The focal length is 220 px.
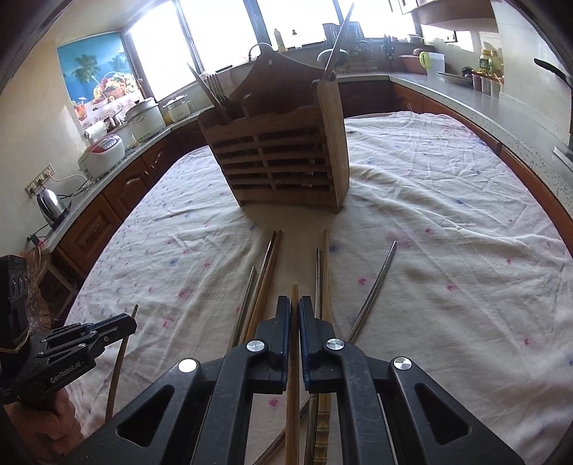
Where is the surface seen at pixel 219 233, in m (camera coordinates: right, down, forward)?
(-0.083, -0.013, 0.247)

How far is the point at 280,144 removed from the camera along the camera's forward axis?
18.8 centimetres

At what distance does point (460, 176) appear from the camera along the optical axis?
21.3cm

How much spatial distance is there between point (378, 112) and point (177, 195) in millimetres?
1072

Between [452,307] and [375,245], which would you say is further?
[375,245]

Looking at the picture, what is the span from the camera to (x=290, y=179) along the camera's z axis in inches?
8.48

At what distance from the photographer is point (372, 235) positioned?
190 millimetres

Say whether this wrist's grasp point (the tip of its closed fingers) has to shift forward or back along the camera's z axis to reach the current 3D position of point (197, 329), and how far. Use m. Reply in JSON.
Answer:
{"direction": "forward", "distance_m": 0.036}

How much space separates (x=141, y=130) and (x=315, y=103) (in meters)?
1.575

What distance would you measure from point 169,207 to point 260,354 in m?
0.353

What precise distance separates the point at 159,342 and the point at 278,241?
0.152 meters

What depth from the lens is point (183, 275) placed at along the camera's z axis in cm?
21.4

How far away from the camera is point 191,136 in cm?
119.8

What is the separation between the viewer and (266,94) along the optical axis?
0.576 feet

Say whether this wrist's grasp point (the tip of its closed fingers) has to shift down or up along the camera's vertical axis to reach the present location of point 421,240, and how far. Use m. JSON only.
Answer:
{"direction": "up", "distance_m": 0.041}

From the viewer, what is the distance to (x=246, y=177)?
0.240m

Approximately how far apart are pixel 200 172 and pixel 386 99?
1.020 m

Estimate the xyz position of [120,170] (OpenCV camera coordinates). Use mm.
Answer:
(-874, -385, 833)

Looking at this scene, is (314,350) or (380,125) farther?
(380,125)

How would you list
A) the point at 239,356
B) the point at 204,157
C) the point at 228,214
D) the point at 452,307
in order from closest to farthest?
1. the point at 239,356
2. the point at 452,307
3. the point at 228,214
4. the point at 204,157

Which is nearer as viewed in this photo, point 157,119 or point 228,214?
point 228,214

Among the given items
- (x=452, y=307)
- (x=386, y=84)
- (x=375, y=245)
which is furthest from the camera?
(x=386, y=84)

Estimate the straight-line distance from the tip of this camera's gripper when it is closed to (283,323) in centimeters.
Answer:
4.2

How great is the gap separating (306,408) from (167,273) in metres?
0.203

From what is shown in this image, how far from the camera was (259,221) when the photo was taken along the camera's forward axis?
9.60 inches

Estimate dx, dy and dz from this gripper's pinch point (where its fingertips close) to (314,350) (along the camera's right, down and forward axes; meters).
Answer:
(0.007, 0.000, -0.059)

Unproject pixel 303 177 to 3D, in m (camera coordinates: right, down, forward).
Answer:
(0.013, -0.066, 0.208)
